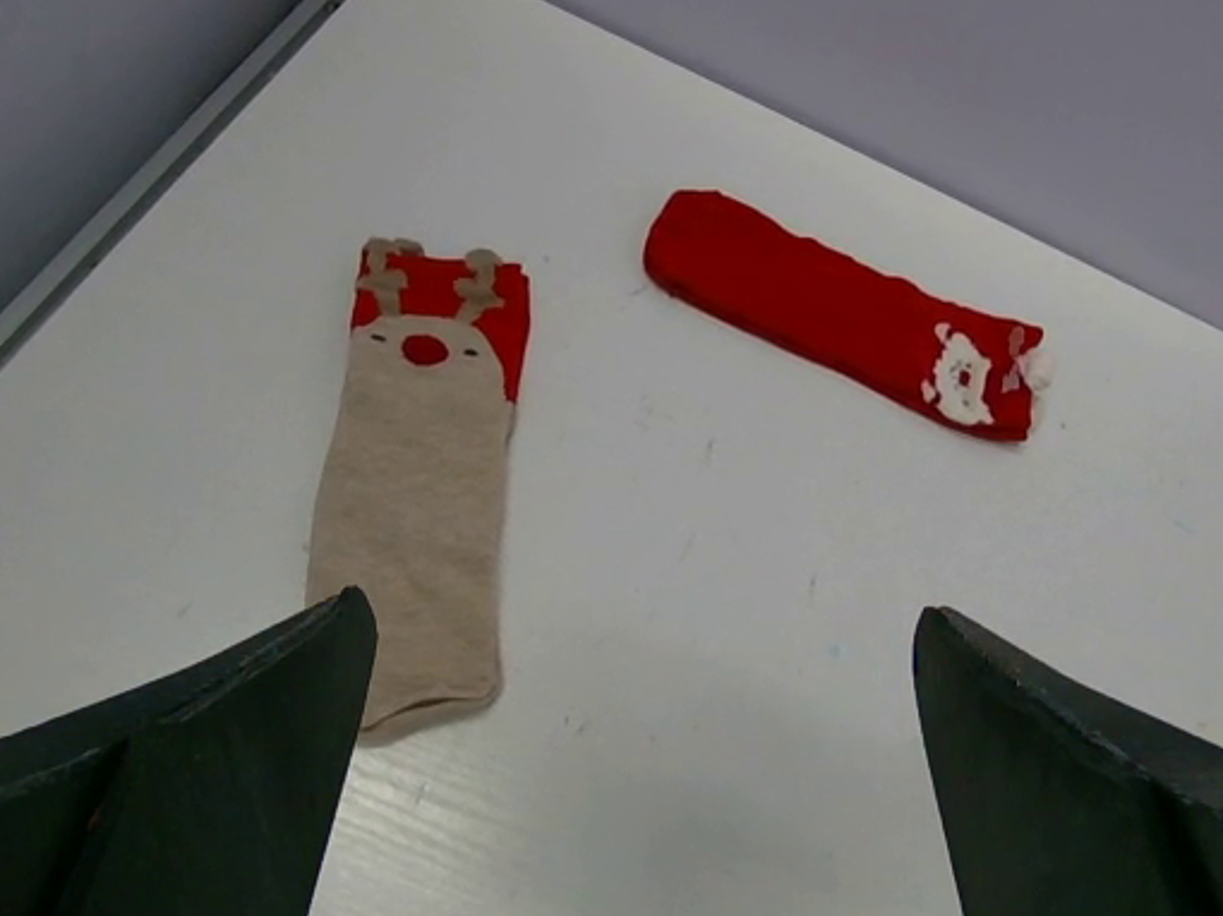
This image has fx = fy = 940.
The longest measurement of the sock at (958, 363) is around 23.4 cm.
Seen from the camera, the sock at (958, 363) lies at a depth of 53.7 cm.
